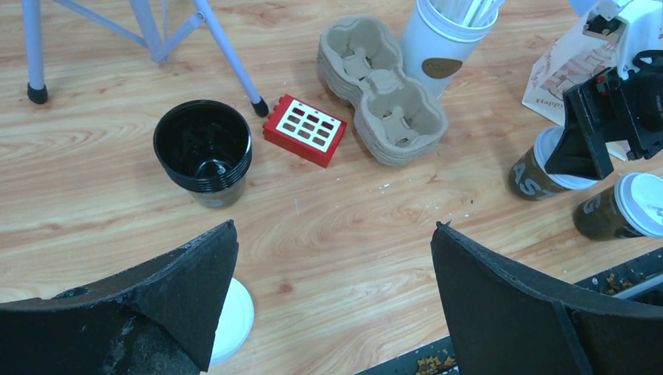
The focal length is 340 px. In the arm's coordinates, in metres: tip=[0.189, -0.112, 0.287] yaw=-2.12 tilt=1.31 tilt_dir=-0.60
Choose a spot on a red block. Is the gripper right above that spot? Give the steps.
Red block: pixel (302, 129)
Going straight down, the gripper lands at: (293, 299)
Gap right in the picture ≈ -0.002 m
Gap up in the picture ≈ 0.214 m
Picture right, in the arm's axes = (cos(yaw), sin(yaw)) = (cos(-2.12), sin(-2.12)) = (-0.522, -0.853)
Picture up, in the arm's axes = (-sin(yaw), cos(yaw)) = (0.853, -0.522)
Move = gap right × picture right + gap up × picture up = -0.002 × (-0.522, -0.853) + 0.214 × (0.853, -0.522) = (0.184, -0.110) m
Target = tip + move = (0.189, -0.112) + (0.184, -0.110) = (0.373, -0.222) m
Distance to move = √(0.184² + (-0.110)²) = 0.214 m
Lined up (within 0.02 m)? 0.214 ≥ 0.02, so no
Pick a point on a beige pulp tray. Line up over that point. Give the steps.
Beige pulp tray: pixel (401, 123)
Going straight down, the gripper lands at: (293, 299)
Gap right in the picture ≈ 0.136 m
Gap up in the picture ≈ 0.238 m
Picture right, in the arm's axes = (cos(yaw), sin(yaw)) = (cos(-2.12), sin(-2.12)) = (-0.522, -0.853)
Picture up, in the arm's axes = (-sin(yaw), cos(yaw)) = (0.853, -0.522)
Move = gap right × picture right + gap up × picture up = 0.136 × (-0.522, -0.853) + 0.238 × (0.853, -0.522) = (0.132, -0.240) m
Target = tip + move = (0.189, -0.112) + (0.132, -0.240) = (0.321, -0.352) m
Distance to move = √(0.132² + (-0.240)²) = 0.274 m
Lined up to begin with (within 0.02 m)? 0.274 ≥ 0.02, so no
